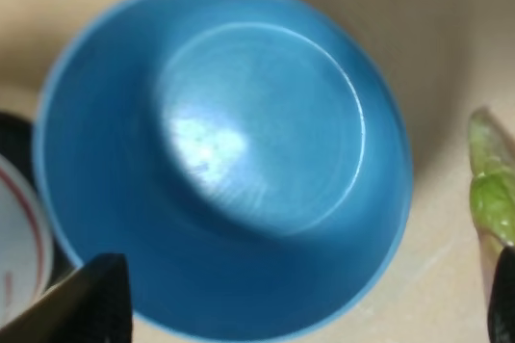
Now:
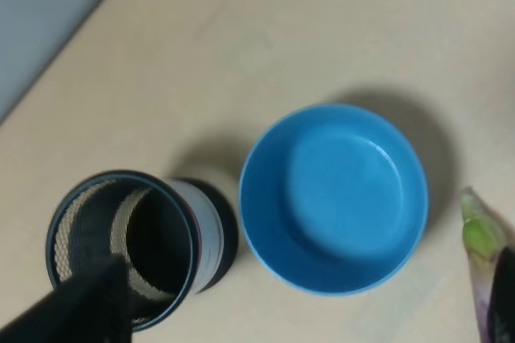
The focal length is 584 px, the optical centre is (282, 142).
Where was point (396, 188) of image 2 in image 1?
[353, 118]
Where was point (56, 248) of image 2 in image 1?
out of view
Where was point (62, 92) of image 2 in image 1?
out of view
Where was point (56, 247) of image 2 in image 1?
out of view
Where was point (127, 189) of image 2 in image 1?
out of view
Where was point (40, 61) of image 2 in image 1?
out of view
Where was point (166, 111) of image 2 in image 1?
out of view
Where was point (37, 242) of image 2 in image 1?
out of view
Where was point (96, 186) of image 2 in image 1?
out of view
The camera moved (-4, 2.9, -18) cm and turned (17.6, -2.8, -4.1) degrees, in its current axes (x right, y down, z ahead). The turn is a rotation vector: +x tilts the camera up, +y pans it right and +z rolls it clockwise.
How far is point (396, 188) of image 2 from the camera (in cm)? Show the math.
Same point in image 1: (353, 118)
Lens distortion: small
Without the rotation = (353, 118) rotated by (-17.6, 2.8, 4.1) degrees = (381, 308)
Disparity in y = 308 − 188 = 120 px
Pixels from centre = 308 − 142 = 166 px
Depth = (focal length × move down − pixels from centre × move ahead) / disparity = (584 × 2.9 − 166 × (-18)) / 120 = (1693.6 − (-2988)) / 120 = 4681.6 / 120 = 39.0 cm
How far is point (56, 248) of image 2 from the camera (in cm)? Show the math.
Same point in image 1: out of view, so can't triangulate
Estimated depth ≈ 33.7 cm
